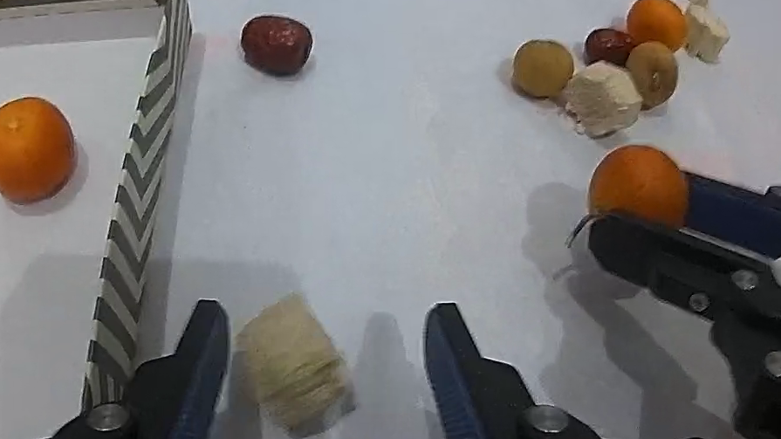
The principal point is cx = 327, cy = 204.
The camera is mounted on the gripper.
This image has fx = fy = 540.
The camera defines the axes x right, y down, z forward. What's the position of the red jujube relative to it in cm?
(-1.7, -5.4, 19.2)
